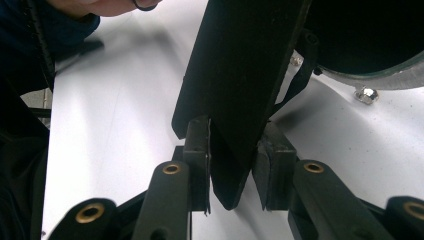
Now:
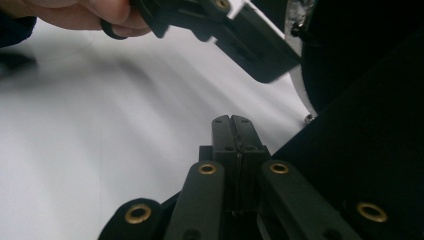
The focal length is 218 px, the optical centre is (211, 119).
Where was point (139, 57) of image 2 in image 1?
[170, 29]
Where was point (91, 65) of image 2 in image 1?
[136, 41]
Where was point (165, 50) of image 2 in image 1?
[191, 19]
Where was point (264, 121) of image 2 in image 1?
hidden
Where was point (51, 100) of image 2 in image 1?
[108, 69]
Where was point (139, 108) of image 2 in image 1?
[161, 68]
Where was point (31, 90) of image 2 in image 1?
[99, 64]
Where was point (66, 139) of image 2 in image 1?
[112, 93]
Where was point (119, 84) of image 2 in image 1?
[151, 52]
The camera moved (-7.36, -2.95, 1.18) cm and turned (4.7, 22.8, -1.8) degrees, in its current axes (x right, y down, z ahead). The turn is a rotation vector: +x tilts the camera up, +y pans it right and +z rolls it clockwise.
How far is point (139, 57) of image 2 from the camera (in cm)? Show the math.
Same point in image 1: (170, 29)
Lens distortion: small
With the camera's turn undone = (170, 29) rotated by (-4.7, -22.8, 1.8) degrees = (74, 33)
Parallax in x = 74 − 139 = -65 px
Pixels from centre = 74 − 211 = -137 px
Depth = (focal length × move right − pixels from centre × move ahead) / parallax = (218 × (-7.36) − (-137) × 1.18) / (-65) = (-1604.48 − (-161.66)) / (-65) = -1442.82 / (-65) = 22.2 cm
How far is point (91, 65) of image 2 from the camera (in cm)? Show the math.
Same point in image 1: (136, 41)
Lens distortion: small
With the camera's turn undone = (136, 41) rotated by (-4.7, -22.8, 1.8) degrees = (24, 39)
Parallax in x = 24 − 91 = -67 px
Pixels from centre = 24 − 211 = -187 px
Depth = (focal length × move right − pixels from centre × move ahead) / parallax = (218 × (-7.36) − (-187) × 1.18) / (-67) = (-1604.48 − (-220.66)) / (-67) = -1383.82 / (-67) = 20.7 cm
